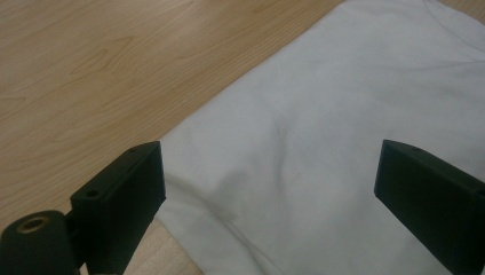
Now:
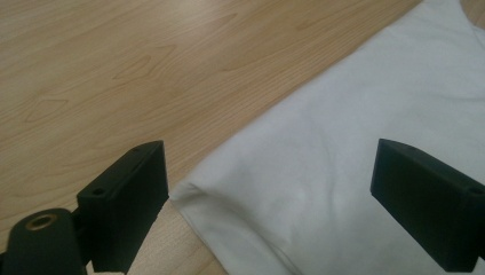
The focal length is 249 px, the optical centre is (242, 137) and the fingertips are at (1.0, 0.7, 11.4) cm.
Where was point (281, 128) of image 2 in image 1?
[232, 109]
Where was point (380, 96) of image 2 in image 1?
[333, 72]
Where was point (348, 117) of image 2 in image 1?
[300, 94]
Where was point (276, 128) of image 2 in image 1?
[226, 109]
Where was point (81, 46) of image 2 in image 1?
[37, 43]
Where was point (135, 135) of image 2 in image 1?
[93, 127]
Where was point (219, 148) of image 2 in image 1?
[171, 131]
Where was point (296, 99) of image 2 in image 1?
[247, 79]
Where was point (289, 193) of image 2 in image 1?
[239, 169]
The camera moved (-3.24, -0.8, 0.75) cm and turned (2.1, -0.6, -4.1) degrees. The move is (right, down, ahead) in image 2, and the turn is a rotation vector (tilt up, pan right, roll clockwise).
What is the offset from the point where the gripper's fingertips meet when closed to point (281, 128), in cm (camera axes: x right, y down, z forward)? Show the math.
Same point in image 1: (232, 109)
Lens distortion: small
Without the rotation = (232, 109) rotated by (-2.1, 0.6, 4.1) degrees = (236, 118)
Shift in x = 236 - 281 = -45 px
Pixels from centre = 236 - 242 = -6 px
Depth = (focal length * move right - pixels from centre * move ahead) / shift = (249 * (-3.24) - (-6) * 0.75) / (-45) = (-806.76 - (-4.5)) / (-45) = -802.26 / (-45) = 17.8 cm
Right of the camera = (x - centre x) * depth / focal length = (281 - 242) * 17.8 / 249 = 2.8 cm
Down from the camera = (y - centre y) * depth / focal length = (128 - 137) * 17.8 / 249 = -0.6 cm
From the fingertips = (right, down, depth) - fingertips = (2.8, -0.6, 17.8) - (1.0, 0.7, 11.4) = (1.8, -1.3, 6.4) cm
Is that point where the fingertips would close? no
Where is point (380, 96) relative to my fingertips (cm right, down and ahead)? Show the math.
Same point in image 1: (333, 72)
Lens distortion: small
Without the rotation = (333, 72) rotated by (-2.1, 0.6, 4.1) degrees = (339, 88)
Shift in x = 339 - 380 = -41 px
Pixels from centre = 339 - 242 = 97 px
Depth = (focal length * move right - pixels from centre * move ahead) / shift = (249 * (-3.24) - 97 * 0.75) / (-41) = (-806.76 - 72.75) / (-41) = -879.51 / (-41) = 21.5 cm
Right of the camera = (x - centre x) * depth / focal length = (380 - 242) * 21.5 / 249 = 11.9 cm
Down from the camera = (y - centre y) * depth / focal length = (96 - 137) * 21.5 / 249 = -3.5 cm
From the fingertips = (right, down, depth) - fingertips = (11.9, -3.5, 21.5) - (1.0, 0.7, 11.4) = (10.9, -4.2, 10.1) cm
Is that point where the fingertips would close? no
